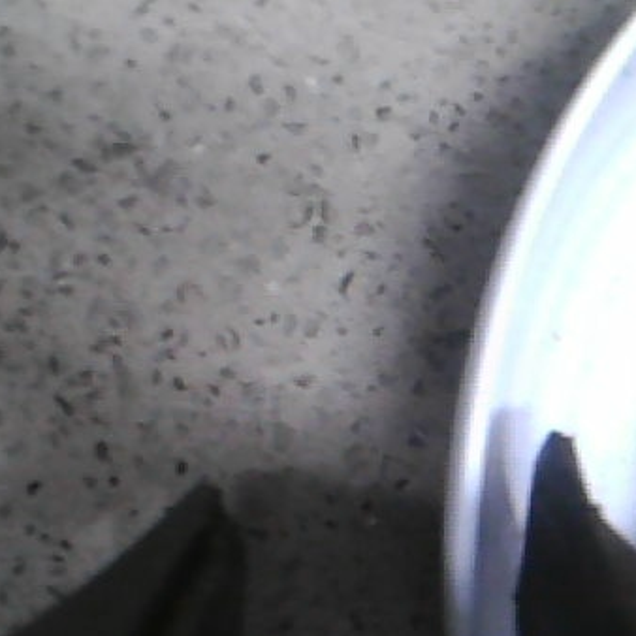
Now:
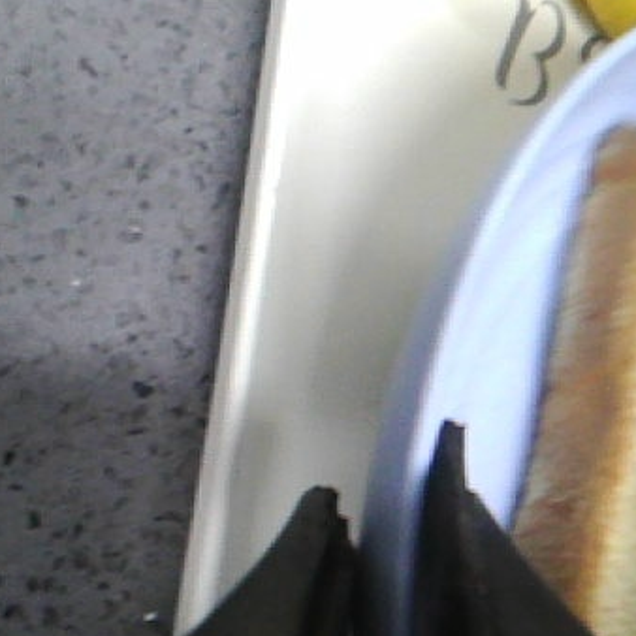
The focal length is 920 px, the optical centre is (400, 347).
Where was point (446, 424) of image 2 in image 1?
moved
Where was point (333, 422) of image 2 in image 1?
out of view
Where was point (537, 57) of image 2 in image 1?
out of view
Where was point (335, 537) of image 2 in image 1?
on the gripper
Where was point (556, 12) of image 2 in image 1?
out of view
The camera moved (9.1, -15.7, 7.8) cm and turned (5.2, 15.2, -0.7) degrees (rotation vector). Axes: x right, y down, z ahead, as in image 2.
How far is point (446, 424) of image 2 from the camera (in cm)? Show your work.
In image 1: it moved, so can't triangulate
Depth: about 12.7 cm
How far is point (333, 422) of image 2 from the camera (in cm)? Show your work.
In image 1: out of view, so can't triangulate
Depth: about 17.7 cm
